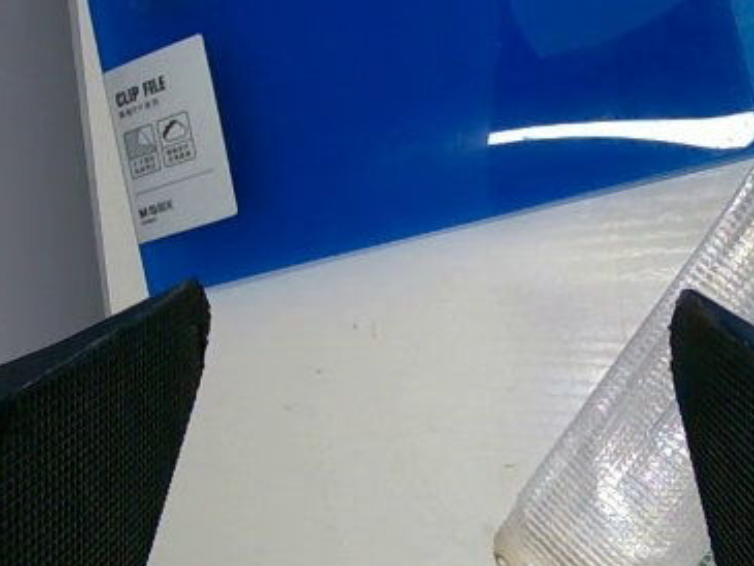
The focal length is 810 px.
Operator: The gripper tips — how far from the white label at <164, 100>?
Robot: Roughly 0.205 meters
